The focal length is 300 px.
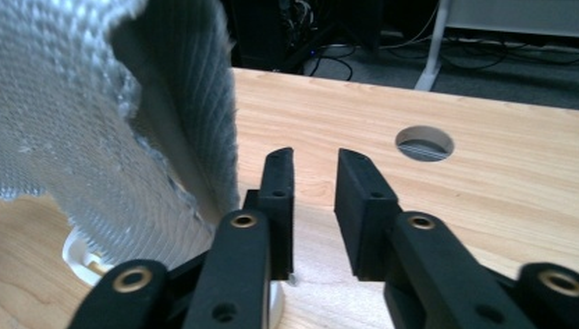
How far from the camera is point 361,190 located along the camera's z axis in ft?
0.261

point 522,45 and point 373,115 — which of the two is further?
point 522,45

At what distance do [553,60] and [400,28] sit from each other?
75.4 centimetres

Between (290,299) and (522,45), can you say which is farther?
(522,45)

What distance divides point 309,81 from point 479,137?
0.197 meters

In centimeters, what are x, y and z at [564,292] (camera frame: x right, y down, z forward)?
(4.9, 2.3, 5.3)

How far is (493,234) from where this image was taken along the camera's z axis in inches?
8.00

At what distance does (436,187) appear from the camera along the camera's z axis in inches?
9.35

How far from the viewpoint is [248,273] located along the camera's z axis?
0.181 feet

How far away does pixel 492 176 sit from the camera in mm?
238

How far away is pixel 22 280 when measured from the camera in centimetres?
22.9

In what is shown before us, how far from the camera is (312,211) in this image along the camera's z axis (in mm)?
238

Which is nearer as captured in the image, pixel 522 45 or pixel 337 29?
pixel 522 45

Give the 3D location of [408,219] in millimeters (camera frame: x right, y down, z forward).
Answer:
(28, 13, 72)

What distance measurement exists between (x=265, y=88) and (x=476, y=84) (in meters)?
1.381

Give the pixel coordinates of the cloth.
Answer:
(100, 137)

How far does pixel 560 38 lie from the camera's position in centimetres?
144.1

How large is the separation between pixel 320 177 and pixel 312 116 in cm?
8.9
